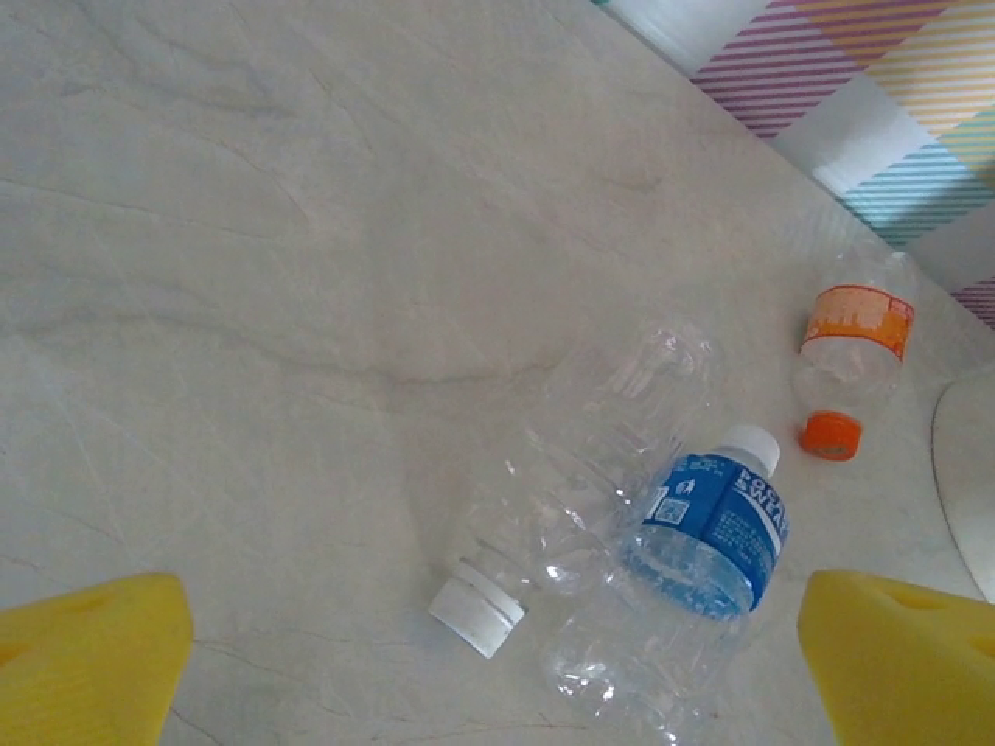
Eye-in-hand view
[request] If the box drawn around the orange-label bottle located at (x=862, y=311) is expanded until it covers the white cap located at (x=471, y=605) too, which vertical edge of the box stays where it was, the left or right one?
(A) right
(B) left
[reply] (A) right
[request] Working up from the photo's lower edge, would the white cap located at (x=471, y=605) be met later than the orange-label bottle located at (x=862, y=311)?
(A) no
(B) yes
[reply] (A) no
[request] From the viewpoint of someone standing in front of the camera but facing away from the lens, on which side, right or left, does the white cap located at (x=471, y=605) sit relative to the orange-label bottle located at (x=862, y=311)?
(A) right
(B) left
[reply] (B) left
[request] With depth measured from the camera, does `depth(the white cap located at (x=471, y=605)) > depth(the orange-label bottle located at (x=862, y=311))` hold?
(A) yes
(B) no
[reply] (B) no
